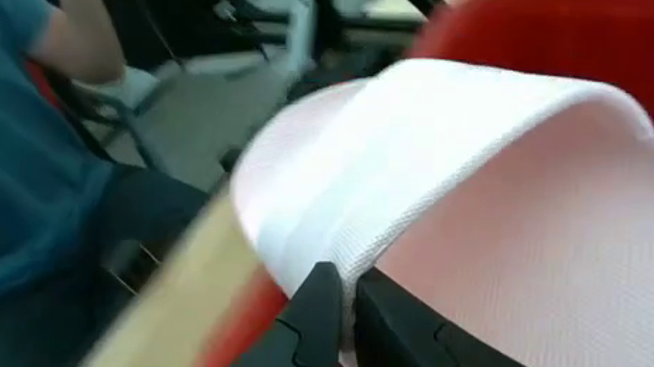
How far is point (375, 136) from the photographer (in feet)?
0.425

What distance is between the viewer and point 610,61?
321 mm

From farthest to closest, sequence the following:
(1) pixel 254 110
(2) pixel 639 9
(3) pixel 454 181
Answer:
(1) pixel 254 110, (2) pixel 639 9, (3) pixel 454 181

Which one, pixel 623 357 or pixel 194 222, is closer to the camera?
pixel 623 357

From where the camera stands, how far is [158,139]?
80.74 inches

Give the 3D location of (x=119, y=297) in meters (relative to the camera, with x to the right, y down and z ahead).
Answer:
(-0.233, 0.127, 0.494)

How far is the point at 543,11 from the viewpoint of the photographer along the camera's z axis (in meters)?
0.324

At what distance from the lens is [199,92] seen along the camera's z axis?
2.218m

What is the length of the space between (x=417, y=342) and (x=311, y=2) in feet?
2.076

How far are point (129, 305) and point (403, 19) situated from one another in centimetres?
53.6

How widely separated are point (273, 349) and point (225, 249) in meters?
0.466

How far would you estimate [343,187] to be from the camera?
0.121 metres

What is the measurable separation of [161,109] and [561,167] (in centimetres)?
226.8

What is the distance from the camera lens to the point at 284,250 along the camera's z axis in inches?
4.85

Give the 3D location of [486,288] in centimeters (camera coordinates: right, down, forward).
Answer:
(5.1, 3.4, 14.9)

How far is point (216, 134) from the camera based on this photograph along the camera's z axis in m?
1.959

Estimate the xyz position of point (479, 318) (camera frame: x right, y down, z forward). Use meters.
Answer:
(0.048, 0.043, 0.147)

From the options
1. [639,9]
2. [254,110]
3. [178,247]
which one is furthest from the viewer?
[254,110]

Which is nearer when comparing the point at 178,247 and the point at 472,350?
the point at 472,350

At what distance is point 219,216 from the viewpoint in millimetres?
548

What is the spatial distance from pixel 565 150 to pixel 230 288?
394mm

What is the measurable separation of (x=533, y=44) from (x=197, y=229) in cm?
39.8
